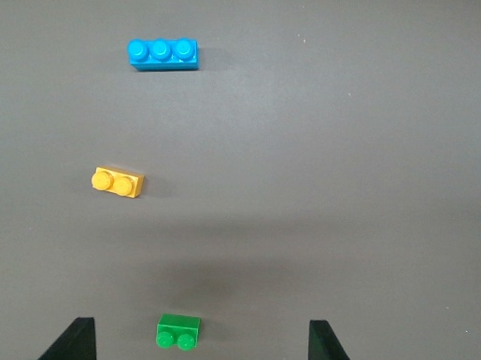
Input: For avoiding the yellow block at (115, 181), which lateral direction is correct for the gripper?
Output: Right.
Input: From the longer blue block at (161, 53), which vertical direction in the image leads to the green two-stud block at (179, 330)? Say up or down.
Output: Down.
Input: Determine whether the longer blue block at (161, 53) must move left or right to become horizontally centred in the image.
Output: Right.
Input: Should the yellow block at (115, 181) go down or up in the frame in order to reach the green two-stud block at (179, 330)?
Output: Down.
